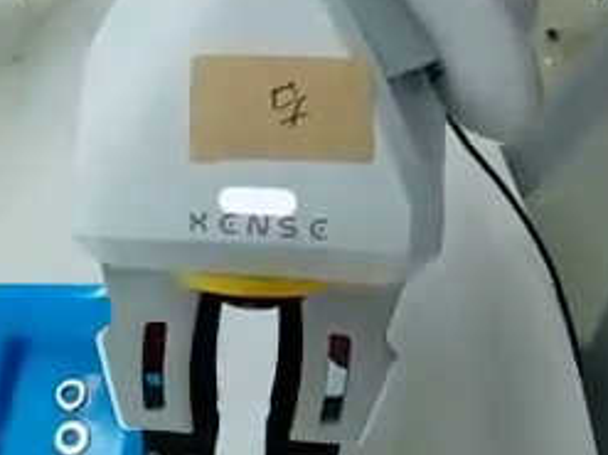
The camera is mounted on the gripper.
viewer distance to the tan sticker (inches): 3
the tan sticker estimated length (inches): 1
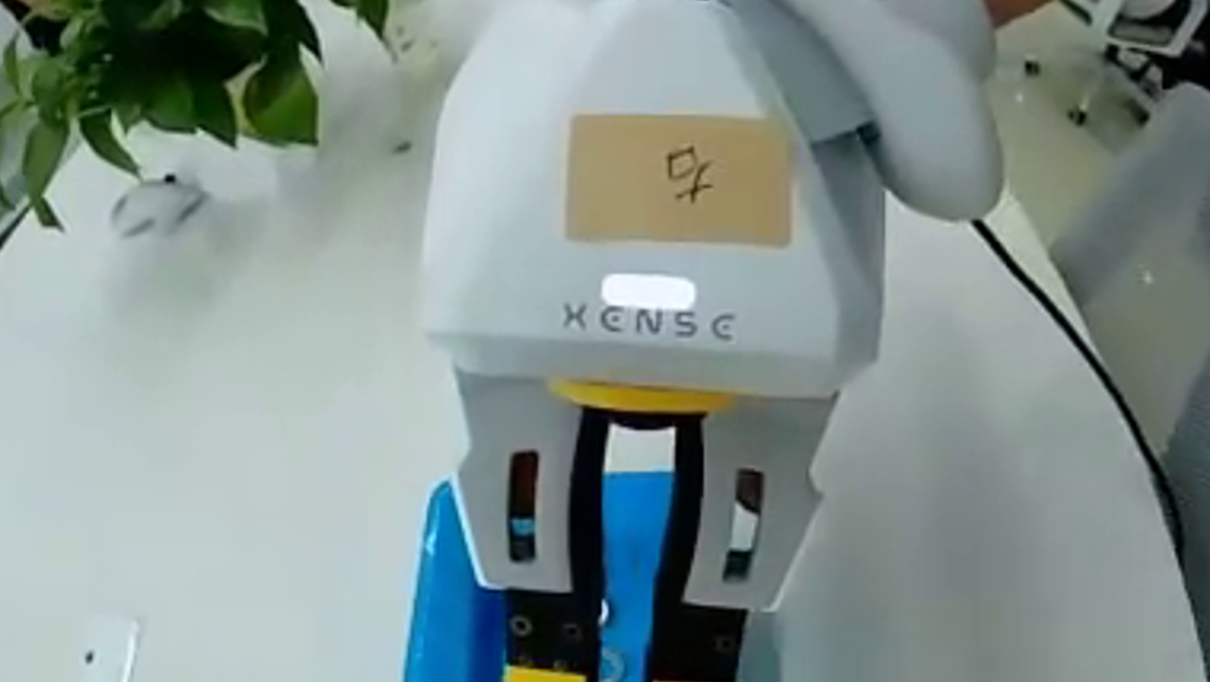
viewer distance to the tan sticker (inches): 3
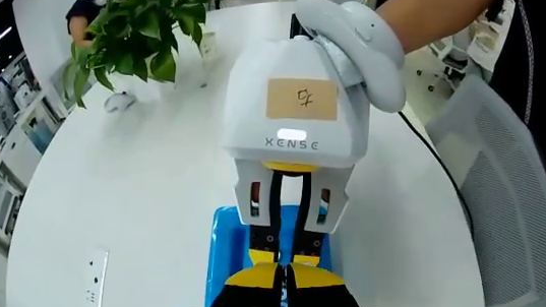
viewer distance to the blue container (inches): 10
